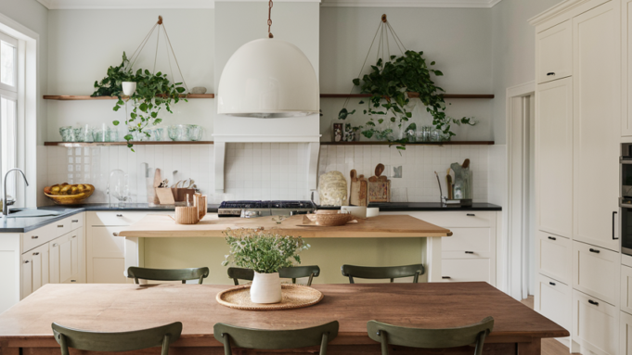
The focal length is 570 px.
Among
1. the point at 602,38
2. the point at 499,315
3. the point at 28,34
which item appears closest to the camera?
the point at 499,315

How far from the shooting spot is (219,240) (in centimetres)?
406

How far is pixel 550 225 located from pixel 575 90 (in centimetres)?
99

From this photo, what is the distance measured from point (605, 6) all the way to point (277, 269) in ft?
8.77

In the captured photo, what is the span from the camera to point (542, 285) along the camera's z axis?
4.48 metres

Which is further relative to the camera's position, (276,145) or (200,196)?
(276,145)

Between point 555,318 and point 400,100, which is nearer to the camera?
point 555,318

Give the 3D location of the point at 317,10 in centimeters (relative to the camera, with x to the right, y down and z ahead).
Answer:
(1, -162, 562)

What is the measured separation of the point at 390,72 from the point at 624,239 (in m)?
2.93

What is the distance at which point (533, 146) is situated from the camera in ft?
18.9

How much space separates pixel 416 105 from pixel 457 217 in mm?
1268

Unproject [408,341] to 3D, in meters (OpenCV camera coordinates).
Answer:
(0.33, 0.59, 2.09)

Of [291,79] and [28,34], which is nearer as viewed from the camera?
[291,79]

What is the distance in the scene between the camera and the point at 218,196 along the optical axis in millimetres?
5962

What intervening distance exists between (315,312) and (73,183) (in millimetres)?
4341

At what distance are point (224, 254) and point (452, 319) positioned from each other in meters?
2.09

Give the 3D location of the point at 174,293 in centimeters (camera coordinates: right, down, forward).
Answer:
(-68, 56, 270)

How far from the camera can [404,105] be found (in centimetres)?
585

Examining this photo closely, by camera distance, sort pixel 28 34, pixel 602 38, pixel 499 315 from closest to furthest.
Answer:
pixel 499 315 → pixel 602 38 → pixel 28 34

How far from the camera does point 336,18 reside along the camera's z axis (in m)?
5.98

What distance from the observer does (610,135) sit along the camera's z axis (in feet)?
11.9

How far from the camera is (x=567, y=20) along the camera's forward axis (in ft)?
13.3

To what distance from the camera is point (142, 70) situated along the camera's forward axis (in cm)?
577
